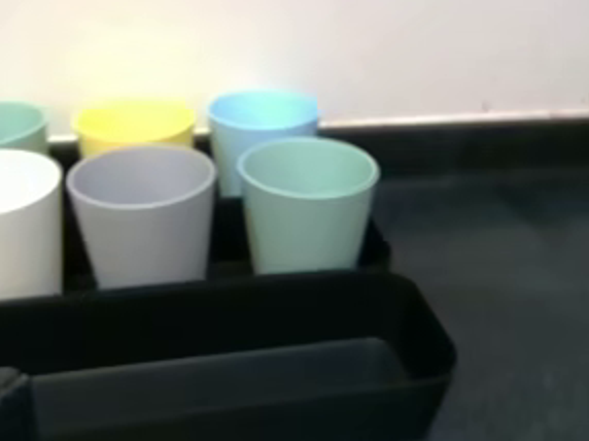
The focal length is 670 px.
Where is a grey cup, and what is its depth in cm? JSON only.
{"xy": [141, 186], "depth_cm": 35.8}
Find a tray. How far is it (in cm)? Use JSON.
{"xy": [227, 371], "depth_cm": 34.2}
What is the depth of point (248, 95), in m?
0.457
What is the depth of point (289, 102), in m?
0.454
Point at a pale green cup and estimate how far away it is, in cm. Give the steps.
Location: (309, 176)
Edges: (247, 208), (372, 199)
Span in the image = sqrt((372 - 247)^2 + (208 - 199)^2) = 125 px
Actual span: about 6.5 cm
Distance from the camera = focal length * actual span / span in the image = 670 * 6.5 / 125 = 34.8 cm
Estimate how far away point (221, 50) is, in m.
0.461
